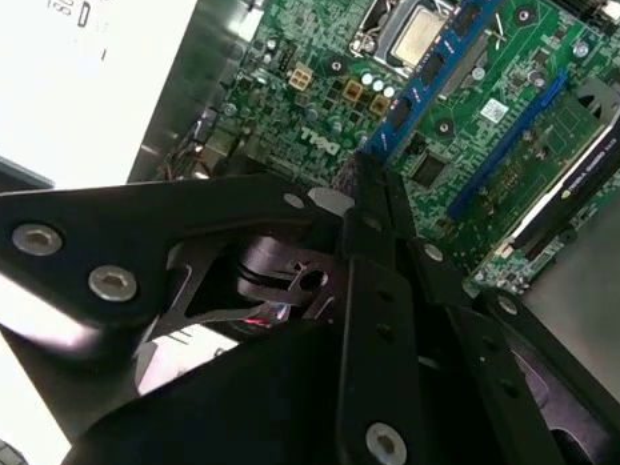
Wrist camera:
Measured from the camera, the spot at pixel column 582, row 299 is 32 cm away.
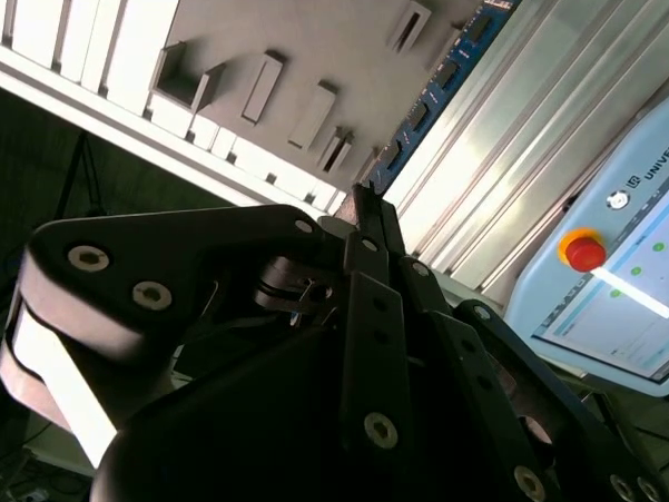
Measured from the camera, the spot at pixel column 151, row 381 is 7 cm away.
